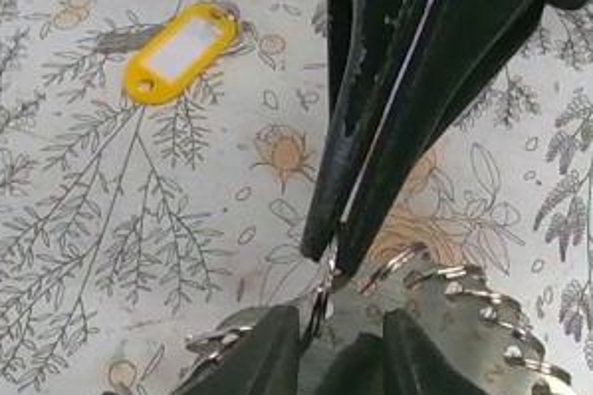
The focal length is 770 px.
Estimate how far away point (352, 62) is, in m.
0.13
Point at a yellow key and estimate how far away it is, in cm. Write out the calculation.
Location: (177, 52)
Opposite edges: (131, 100), (227, 8)
Span in the image = sqrt((227 - 131)^2 + (100 - 8)^2) = 133 px
Actual span: about 4.9 cm
Depth = focal length * actual span / span in the image = 770 * 4.9 / 133 = 28.4 cm
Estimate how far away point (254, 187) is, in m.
0.26
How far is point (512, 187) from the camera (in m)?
0.26
